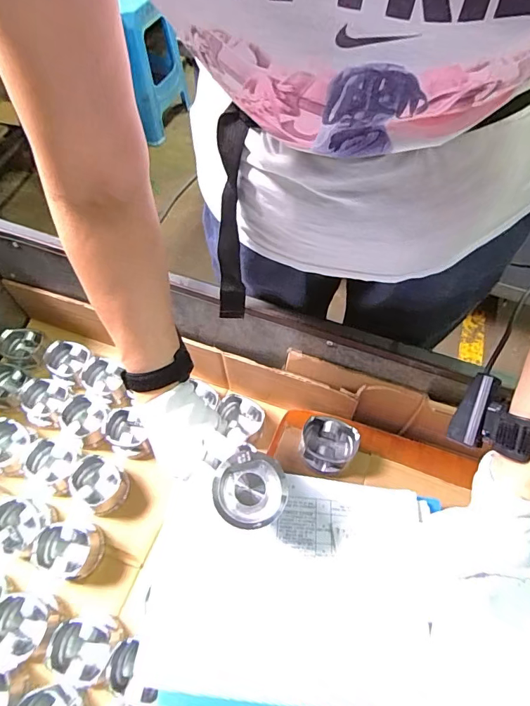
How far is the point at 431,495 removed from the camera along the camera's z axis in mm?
544

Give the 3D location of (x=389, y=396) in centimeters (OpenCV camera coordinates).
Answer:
(16.8, 5.9, 56.7)

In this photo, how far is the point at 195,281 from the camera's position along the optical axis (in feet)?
1.77

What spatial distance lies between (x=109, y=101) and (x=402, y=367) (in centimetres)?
40.3

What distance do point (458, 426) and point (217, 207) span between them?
1.096ft

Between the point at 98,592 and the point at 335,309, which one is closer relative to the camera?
the point at 98,592

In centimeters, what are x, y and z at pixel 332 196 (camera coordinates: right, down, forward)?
(5.2, -12.1, 32.4)

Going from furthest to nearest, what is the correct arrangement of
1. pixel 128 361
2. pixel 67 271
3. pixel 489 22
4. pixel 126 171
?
pixel 67 271
pixel 128 361
pixel 126 171
pixel 489 22

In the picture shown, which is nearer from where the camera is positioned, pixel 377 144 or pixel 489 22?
pixel 489 22

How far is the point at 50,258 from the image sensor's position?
2.014 ft

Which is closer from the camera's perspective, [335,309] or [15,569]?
[15,569]

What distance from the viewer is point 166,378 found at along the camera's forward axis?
432 mm

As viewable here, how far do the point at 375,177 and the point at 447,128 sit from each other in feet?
0.19

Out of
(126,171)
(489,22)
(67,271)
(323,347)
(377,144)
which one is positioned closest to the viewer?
(489,22)

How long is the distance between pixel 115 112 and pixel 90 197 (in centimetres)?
7.3

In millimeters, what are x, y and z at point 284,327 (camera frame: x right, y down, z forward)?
(25, -33, 536)

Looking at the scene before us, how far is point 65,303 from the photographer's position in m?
0.69

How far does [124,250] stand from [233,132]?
133 mm

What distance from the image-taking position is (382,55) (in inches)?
7.64

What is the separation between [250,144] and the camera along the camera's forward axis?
1.101 ft

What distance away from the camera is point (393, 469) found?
0.58 meters

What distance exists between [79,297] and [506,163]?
589mm

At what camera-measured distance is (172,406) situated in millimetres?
437
